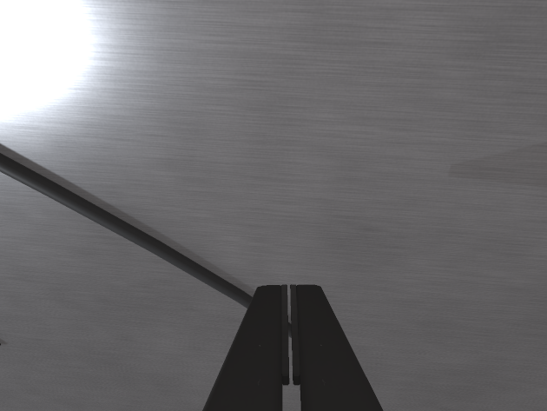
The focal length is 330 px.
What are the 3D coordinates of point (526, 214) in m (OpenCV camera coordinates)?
(0.099, 0.003, 0.129)

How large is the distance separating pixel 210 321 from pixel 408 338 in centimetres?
11.3

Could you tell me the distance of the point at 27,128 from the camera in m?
0.123

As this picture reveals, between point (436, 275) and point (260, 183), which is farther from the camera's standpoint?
point (436, 275)

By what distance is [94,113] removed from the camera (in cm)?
11.7

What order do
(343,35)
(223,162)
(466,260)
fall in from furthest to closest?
(466,260), (223,162), (343,35)

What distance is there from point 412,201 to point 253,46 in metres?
0.082

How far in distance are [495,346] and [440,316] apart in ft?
0.144

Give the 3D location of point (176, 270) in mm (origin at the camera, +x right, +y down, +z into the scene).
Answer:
(-49, 33, 166)

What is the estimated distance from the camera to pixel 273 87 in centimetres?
10.7

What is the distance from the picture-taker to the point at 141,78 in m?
0.108

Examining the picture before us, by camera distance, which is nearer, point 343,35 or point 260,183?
point 343,35

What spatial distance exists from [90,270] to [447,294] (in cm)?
18.1

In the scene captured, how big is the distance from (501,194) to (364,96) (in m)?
0.067

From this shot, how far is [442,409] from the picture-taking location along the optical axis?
238 mm

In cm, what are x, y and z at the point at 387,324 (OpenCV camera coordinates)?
(6.2, 6.5, 18.0)

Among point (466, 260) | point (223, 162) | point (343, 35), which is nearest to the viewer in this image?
point (343, 35)

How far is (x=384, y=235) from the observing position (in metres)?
0.142

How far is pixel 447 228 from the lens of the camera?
13.7 centimetres

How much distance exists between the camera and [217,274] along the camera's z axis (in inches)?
6.52

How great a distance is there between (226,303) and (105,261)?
66mm

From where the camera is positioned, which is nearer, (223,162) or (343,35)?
(343,35)

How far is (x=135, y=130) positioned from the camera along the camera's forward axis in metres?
0.120
